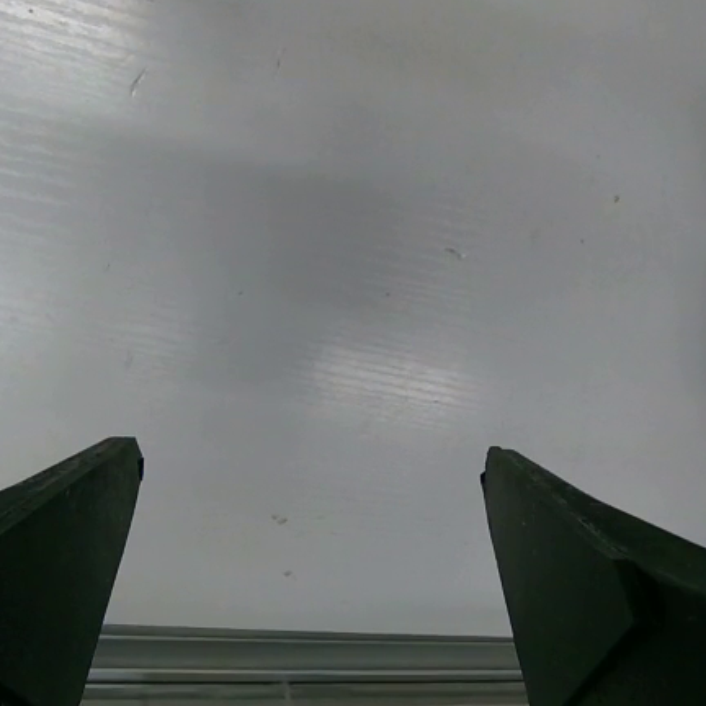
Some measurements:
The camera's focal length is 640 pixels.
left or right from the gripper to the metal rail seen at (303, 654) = left
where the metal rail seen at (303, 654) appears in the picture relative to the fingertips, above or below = below
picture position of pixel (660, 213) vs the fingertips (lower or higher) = higher
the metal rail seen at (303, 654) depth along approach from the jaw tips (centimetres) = 4.1
